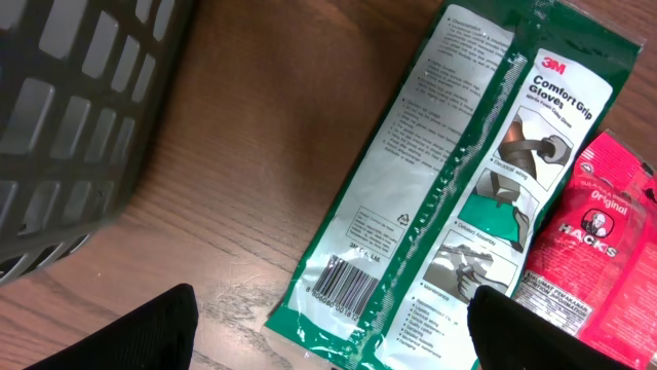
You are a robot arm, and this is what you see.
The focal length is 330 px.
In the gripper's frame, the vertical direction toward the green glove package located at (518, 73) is up.
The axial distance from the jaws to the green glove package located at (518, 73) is 6.4 inches.
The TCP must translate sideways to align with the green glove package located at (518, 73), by 5.0 inches right.
